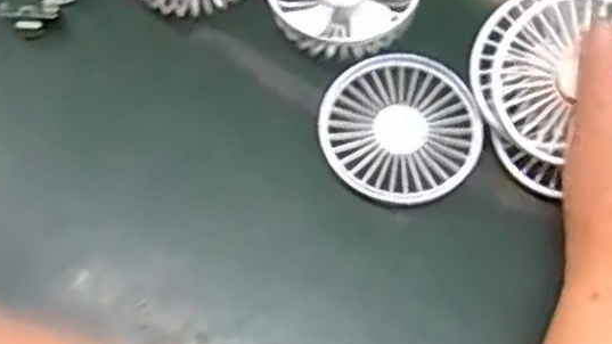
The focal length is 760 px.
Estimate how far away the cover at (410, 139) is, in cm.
42.7
